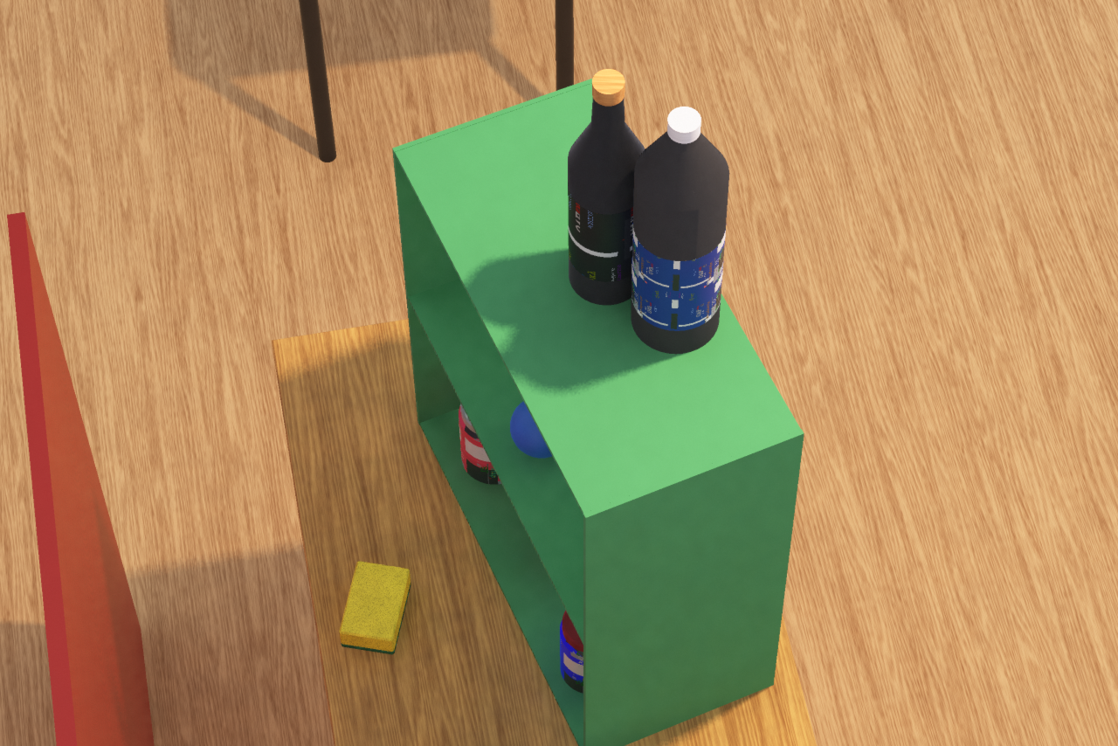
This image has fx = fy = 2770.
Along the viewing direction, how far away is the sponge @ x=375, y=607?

3.13 m

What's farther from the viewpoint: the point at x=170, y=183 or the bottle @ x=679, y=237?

The point at x=170, y=183

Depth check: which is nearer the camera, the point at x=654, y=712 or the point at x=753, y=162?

The point at x=654, y=712

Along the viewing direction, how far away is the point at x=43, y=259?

4.28 m

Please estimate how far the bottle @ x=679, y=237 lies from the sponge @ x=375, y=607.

0.76 m

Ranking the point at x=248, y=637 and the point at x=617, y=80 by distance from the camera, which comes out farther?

The point at x=248, y=637

